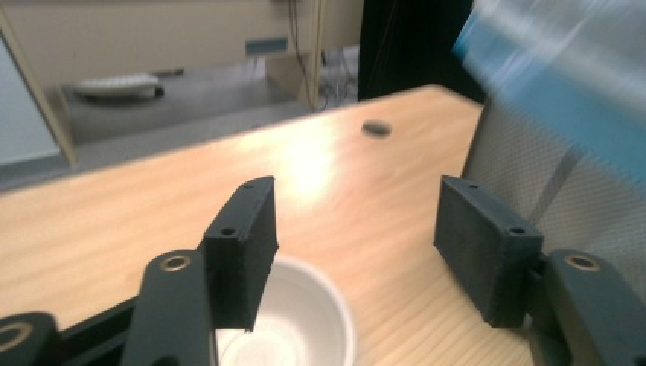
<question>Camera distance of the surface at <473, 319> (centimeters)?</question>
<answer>29.4 centimeters</answer>
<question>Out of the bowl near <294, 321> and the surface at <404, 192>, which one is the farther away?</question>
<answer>The surface at <404, 192></answer>
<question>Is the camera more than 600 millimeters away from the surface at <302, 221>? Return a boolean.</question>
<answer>False</answer>
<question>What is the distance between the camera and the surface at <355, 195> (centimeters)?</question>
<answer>41.3 centimeters</answer>
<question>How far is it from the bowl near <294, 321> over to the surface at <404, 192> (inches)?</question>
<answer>9.0 inches</answer>
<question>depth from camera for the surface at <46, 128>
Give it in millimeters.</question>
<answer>1246 millimeters</answer>
